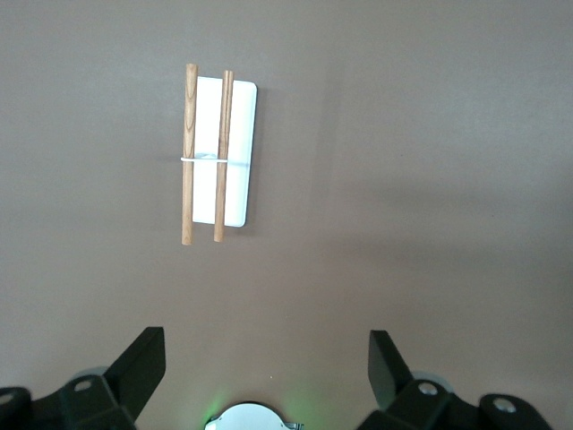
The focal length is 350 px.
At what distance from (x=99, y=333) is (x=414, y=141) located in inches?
27.07

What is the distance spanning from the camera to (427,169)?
0.585m

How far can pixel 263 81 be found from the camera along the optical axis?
22.08 inches

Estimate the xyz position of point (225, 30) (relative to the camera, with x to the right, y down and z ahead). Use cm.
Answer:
(-10.2, -29.7, 54.6)

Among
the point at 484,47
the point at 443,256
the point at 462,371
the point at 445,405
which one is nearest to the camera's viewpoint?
the point at 445,405

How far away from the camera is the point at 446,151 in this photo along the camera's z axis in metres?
0.577

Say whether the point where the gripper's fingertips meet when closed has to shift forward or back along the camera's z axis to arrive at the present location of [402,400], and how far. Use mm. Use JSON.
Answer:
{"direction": "back", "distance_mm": 62}

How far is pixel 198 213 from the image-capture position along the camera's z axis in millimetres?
604

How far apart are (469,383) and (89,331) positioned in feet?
2.468

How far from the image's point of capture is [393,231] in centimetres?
61.1

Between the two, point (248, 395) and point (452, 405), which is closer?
point (452, 405)

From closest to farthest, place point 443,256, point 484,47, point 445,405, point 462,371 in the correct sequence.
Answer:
point 445,405 < point 484,47 < point 443,256 < point 462,371

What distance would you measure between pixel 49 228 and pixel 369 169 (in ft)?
1.916

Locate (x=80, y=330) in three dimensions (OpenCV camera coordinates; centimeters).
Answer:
(-41.0, 21.8, 67.5)

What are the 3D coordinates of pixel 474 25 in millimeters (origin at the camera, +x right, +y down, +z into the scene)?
(288, -299, 533)

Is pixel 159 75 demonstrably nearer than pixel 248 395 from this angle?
Yes

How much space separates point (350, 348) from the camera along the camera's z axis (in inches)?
26.17

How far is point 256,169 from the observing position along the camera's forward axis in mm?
594

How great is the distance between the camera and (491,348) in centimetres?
65.5

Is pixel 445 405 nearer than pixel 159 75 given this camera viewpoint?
Yes

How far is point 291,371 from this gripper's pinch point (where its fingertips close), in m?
0.568

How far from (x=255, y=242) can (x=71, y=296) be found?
0.375 m

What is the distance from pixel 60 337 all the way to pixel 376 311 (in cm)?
61.9

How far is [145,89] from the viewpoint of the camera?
1.868 feet

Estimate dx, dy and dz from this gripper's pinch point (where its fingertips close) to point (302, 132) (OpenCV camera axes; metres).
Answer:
(0.032, -0.206, 0.413)

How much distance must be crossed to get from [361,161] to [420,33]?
0.216 meters

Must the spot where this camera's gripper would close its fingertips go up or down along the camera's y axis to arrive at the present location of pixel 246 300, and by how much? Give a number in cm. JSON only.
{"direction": "down", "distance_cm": 9.1}
